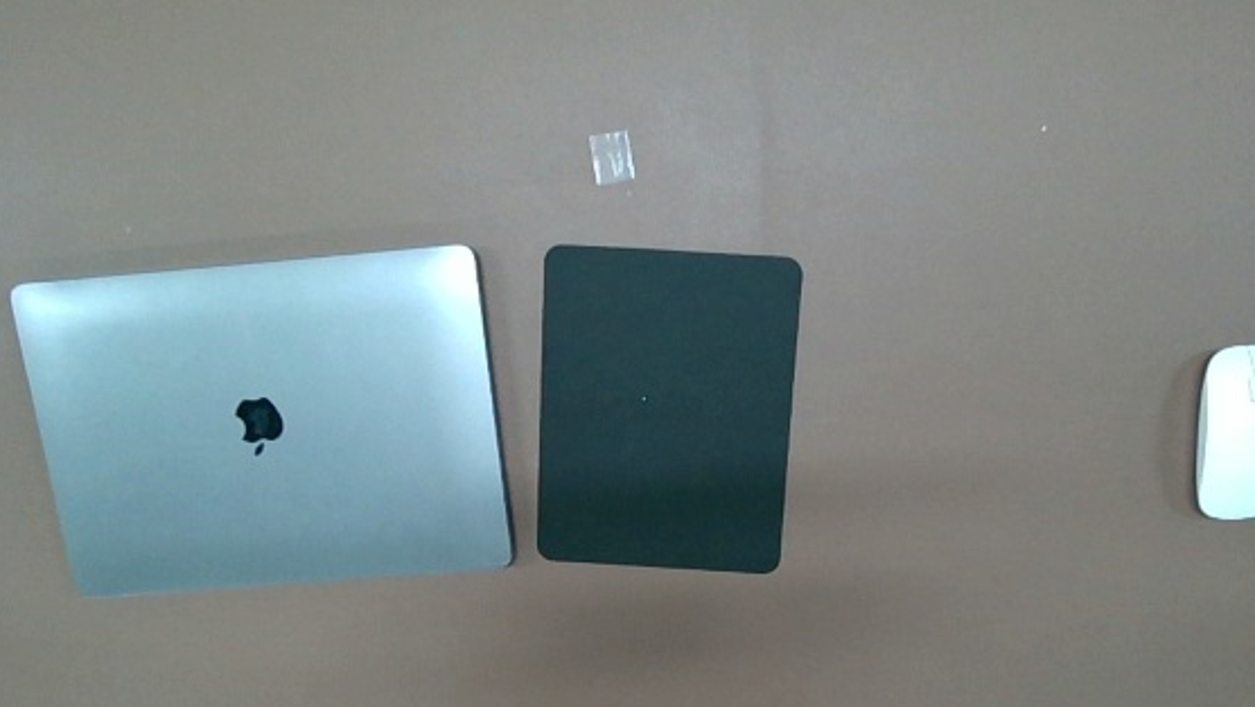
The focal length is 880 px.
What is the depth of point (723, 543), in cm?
58.7
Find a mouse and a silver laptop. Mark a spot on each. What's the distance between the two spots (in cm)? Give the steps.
Mouse: at (1247, 455), depth ≈ 54.8 cm
Silver laptop: at (269, 421), depth ≈ 57.0 cm
Offset in the image plane ≈ 62.7 cm
Depth offset = 57.0 - 54.8 = 2.2 cm
Straight-line distance = sqrt(offset in the image plane^2 + depth offset^2) = sqrt(62.7^2 + 2.2^2) = 62.7 cm
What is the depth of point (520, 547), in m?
0.591
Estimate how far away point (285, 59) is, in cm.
53.3
